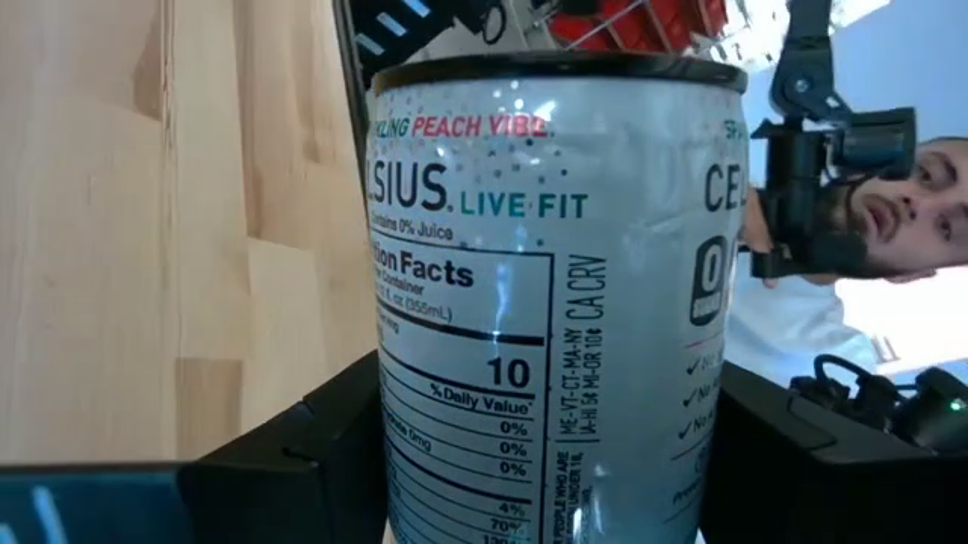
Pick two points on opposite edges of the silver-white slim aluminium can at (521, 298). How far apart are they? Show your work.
Real size ~ 5.0 cm
Edge pixels: (377, 298), (728, 298)
Size in pixels = 728 - 377 = 351 px
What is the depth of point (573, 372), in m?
0.061
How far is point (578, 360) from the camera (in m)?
0.061
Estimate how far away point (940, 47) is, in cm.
212.5
